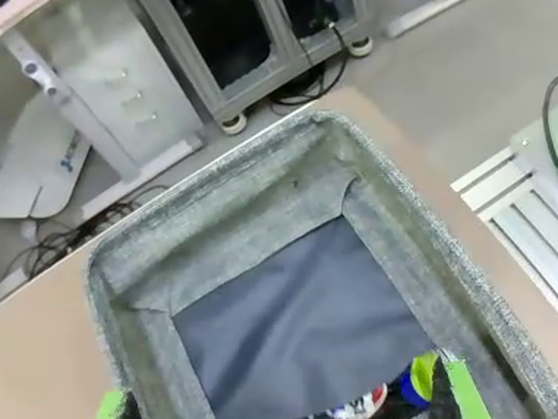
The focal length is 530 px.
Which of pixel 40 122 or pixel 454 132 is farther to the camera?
pixel 40 122

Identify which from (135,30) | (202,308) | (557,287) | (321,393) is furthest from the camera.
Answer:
(135,30)

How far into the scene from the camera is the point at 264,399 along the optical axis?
1.163 ft

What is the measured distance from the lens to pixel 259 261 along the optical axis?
412 mm

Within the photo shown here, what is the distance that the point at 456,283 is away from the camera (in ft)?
1.067

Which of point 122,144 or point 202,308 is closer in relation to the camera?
point 202,308

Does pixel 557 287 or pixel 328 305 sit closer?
pixel 328 305

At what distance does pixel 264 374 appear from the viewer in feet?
1.196

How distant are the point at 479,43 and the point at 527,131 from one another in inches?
47.12

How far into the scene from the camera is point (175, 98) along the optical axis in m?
1.637

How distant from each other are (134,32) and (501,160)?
3.842 feet

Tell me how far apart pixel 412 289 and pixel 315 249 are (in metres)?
0.082

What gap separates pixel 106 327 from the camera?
339 mm

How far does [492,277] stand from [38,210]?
5.616ft

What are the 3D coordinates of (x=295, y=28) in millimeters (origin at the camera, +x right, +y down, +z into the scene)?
(52, -565, 1593)

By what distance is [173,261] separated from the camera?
39.8 centimetres

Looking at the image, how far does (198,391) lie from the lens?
0.368 metres

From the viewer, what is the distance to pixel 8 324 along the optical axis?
0.457 metres

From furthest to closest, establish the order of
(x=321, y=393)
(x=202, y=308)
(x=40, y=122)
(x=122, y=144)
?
(x=40, y=122) → (x=122, y=144) → (x=202, y=308) → (x=321, y=393)

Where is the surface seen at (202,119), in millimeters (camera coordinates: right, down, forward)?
(-253, -304, 1754)

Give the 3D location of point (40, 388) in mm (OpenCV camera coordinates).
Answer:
(-208, 154, 412)

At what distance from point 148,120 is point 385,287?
4.591 ft

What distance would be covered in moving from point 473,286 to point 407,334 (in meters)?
0.083
